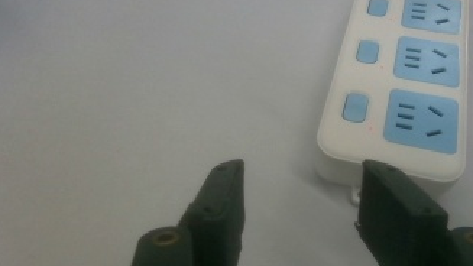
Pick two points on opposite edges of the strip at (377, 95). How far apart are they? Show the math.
Actual span ~ 7.2 cm
Opposite edges: (327, 95), (466, 97)
Span in the image = sqrt((466 - 327)**2 + (97 - 95)**2) = 139 px
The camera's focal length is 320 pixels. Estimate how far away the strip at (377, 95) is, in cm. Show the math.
Depth = focal length * actual span / span in the image = 320 * 7.2 / 139 = 16.6 cm
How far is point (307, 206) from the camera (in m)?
0.170
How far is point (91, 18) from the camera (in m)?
0.254
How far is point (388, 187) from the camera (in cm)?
8.3
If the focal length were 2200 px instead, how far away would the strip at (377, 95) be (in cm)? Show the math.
Depth = focal length * actual span / span in the image = 2200 * 7.2 / 139 = 114.0 cm
